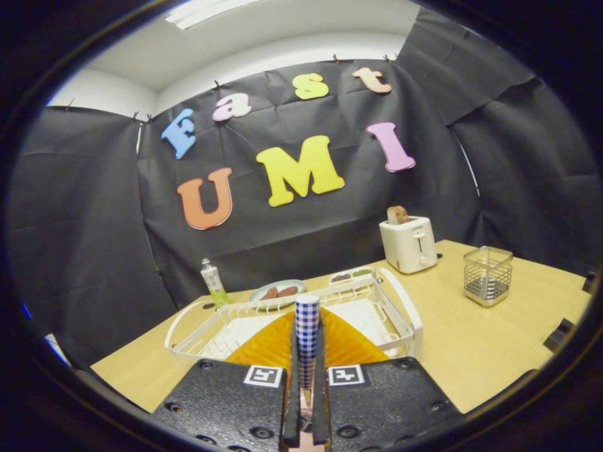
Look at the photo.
<question>So how far is the spot at pixel x=166, y=199 from the small bottle seen at x=213, y=282 in inches? Leave out the unit.</question>
<answer>24.1</answer>
<question>Which is the more faraway one, the small bottle seen at x=213, y=282 or the spot at pixel x=267, y=150?</question>
<answer>spot at pixel x=267, y=150</answer>
<question>quick check: the spot at pixel x=166, y=199 or the white toaster seen at x=409, y=244 closer to cam?</question>
<answer>white toaster seen at x=409, y=244</answer>
